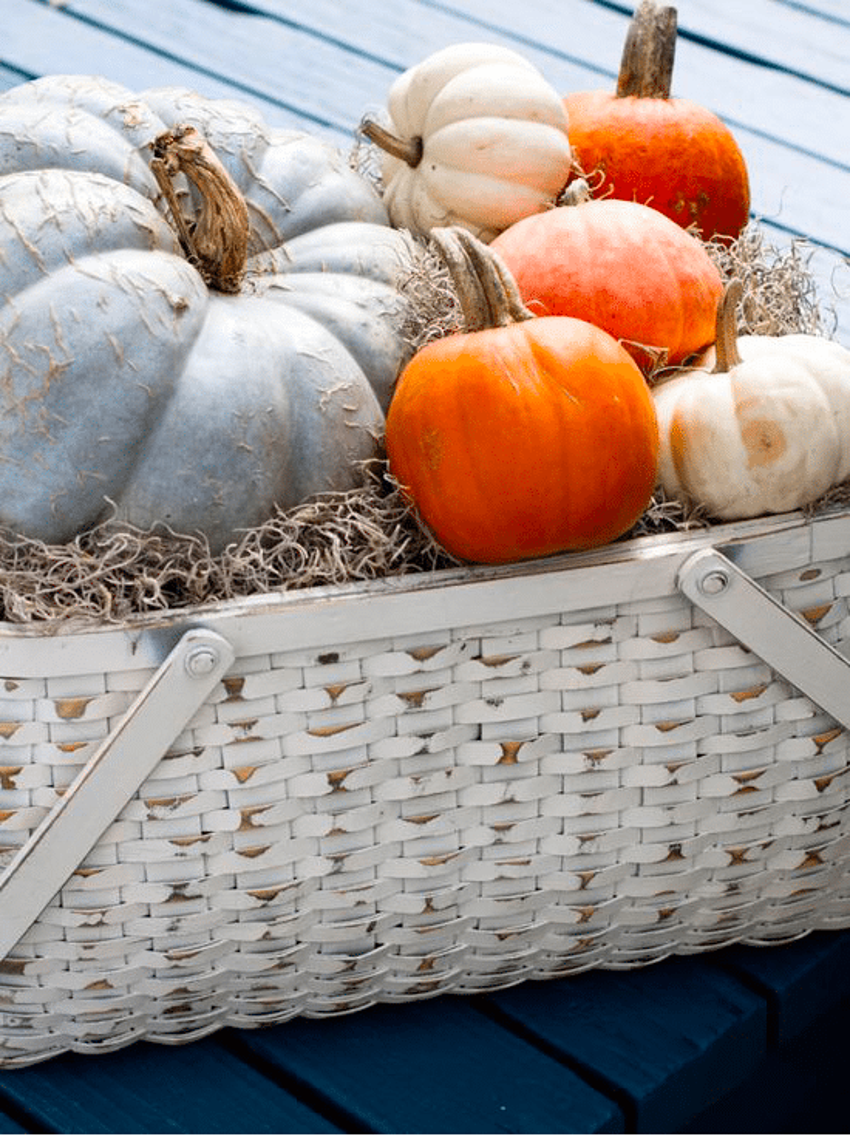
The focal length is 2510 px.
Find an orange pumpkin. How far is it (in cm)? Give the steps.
Pixel: (523, 433)
Opposite edges: (405, 368), (646, 504)
Apparent size = √((646 - 405)² + (504 - 368)²) = 277 px
Physical size ≈ 10.3 cm
Distance from the camera = focal length × physical size / apparent size = 2510 × 10.3 / 277 = 93.3 cm
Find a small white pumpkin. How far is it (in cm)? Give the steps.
Pixel: (472, 141)
Opposite edges: (385, 200), (552, 87)
Apparent size = √((552 - 385)² + (200 - 87)²) = 202 px
Physical size ≈ 9.0 cm
Distance from the camera = focal length × physical size / apparent size = 2510 × 9.0 / 202 = 111.8 cm
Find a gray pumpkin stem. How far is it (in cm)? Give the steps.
Pixel: (217, 207)
Opposite edges: (173, 129), (237, 291)
Apparent size = √((237 - 173)² + (291 - 129)²) = 174 px
Physical size ≈ 6.8 cm
Distance from the camera = focal length × physical size / apparent size = 2510 × 6.8 / 174 = 98.1 cm
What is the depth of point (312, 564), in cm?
95.0
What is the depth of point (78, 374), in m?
0.936
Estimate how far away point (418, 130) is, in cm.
114.9
